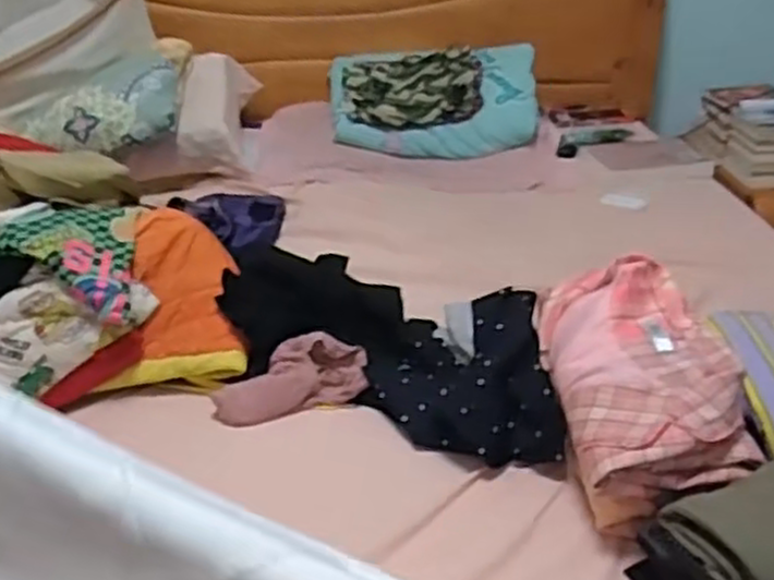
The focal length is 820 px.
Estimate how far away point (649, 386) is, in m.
0.93
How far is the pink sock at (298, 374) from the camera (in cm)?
112.8
